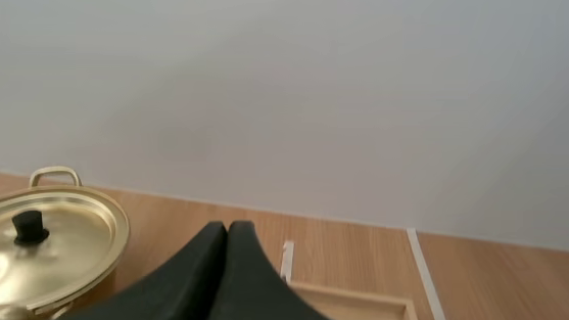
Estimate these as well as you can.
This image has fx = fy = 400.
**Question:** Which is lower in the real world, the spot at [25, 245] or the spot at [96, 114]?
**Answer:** The spot at [25, 245]

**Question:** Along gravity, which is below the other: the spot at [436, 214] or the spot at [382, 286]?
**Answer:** The spot at [382, 286]

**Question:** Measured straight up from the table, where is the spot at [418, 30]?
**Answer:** 265 millimetres

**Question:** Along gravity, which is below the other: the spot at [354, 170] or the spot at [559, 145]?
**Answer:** The spot at [354, 170]

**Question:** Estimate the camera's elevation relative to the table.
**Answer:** 332 millimetres

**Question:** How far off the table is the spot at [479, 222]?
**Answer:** 26 millimetres

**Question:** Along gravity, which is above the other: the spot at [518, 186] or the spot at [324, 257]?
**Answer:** The spot at [518, 186]

